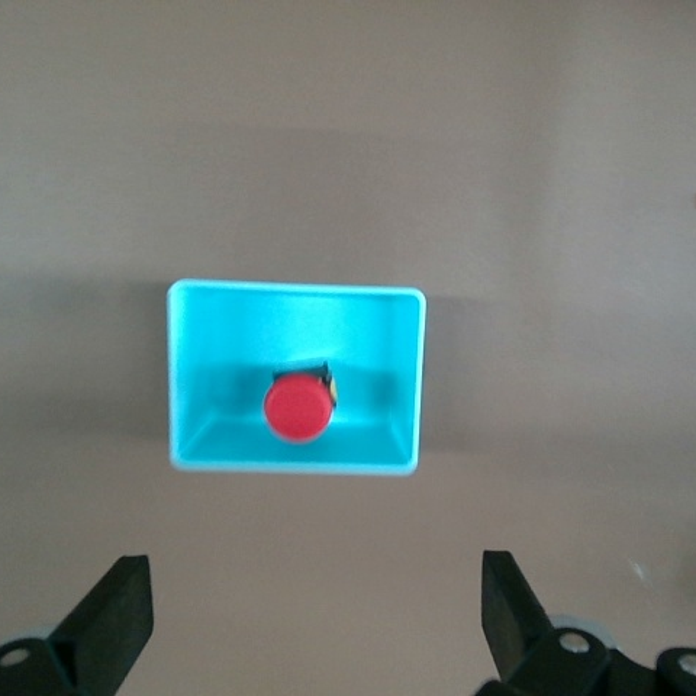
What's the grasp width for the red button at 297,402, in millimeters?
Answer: About 37 mm
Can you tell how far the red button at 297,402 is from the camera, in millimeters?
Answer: About 311 mm
